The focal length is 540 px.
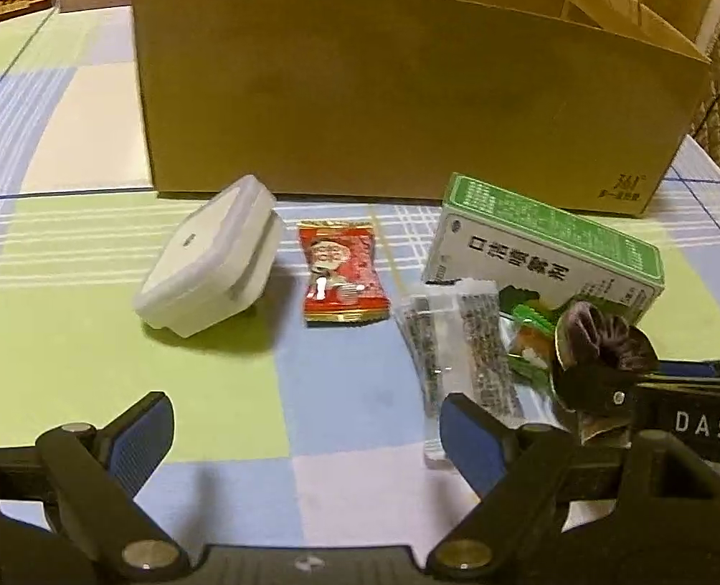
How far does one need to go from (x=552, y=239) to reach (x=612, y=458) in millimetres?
161

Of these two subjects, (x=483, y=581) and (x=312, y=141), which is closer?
(x=483, y=581)

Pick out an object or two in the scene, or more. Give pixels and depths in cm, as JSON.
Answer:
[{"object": "plug", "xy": [211, 262], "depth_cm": 19.5}, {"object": "wrapper", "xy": [344, 276], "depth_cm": 25.6}, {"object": "scrunchie", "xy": [602, 337], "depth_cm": 22.0}]

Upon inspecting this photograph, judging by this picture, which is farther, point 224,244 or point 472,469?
point 224,244

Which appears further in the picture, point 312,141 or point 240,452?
point 312,141

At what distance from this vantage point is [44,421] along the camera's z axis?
0.632 ft

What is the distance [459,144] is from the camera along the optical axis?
29.1 centimetres

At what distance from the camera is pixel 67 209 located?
277 millimetres

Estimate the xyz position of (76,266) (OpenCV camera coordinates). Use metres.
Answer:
(-0.147, -0.013, 0.252)

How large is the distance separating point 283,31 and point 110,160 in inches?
6.12

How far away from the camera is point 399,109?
268 millimetres

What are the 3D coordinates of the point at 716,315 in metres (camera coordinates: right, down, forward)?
(0.241, 0.018, 0.302)

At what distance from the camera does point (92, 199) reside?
0.938ft

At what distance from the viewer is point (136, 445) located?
0.113 metres

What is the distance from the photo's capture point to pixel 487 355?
22.5 cm

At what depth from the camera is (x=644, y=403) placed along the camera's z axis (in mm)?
155

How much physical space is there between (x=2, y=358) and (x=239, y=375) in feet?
0.374

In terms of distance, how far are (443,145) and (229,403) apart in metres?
0.179
